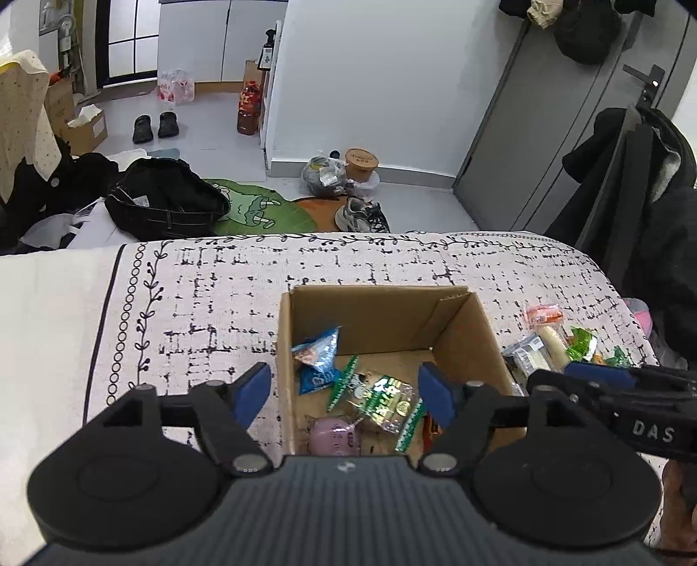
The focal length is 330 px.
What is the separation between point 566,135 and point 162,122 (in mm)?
1810

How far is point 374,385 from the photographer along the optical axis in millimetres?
263

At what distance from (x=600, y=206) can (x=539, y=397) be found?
0.623 m

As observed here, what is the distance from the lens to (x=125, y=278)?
30.0cm

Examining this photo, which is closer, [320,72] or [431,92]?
[320,72]

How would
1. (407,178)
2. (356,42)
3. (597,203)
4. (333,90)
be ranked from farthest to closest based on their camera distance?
(407,178) > (333,90) > (356,42) > (597,203)

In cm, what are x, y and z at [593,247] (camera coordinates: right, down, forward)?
(49.1, -8.5, 50.3)

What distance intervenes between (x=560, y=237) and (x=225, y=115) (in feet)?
5.750

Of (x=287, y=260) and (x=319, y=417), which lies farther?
(x=287, y=260)

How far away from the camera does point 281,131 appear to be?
1176 mm

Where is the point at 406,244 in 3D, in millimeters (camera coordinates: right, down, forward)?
(79, -61, 414)

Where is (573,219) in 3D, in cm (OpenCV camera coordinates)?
(54.5, -17.1, 62.5)

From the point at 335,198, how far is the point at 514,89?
3.042 ft

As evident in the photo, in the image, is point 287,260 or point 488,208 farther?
point 488,208

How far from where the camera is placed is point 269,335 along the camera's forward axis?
300mm

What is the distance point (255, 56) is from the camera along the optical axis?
171.8cm

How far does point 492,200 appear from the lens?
129.6 centimetres

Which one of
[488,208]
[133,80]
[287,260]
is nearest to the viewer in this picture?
[287,260]

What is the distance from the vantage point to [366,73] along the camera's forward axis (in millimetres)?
1040

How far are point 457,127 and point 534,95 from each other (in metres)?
0.407

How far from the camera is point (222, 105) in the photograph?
1.670 m

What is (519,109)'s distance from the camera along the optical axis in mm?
1056

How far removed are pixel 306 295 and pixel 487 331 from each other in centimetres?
14.0
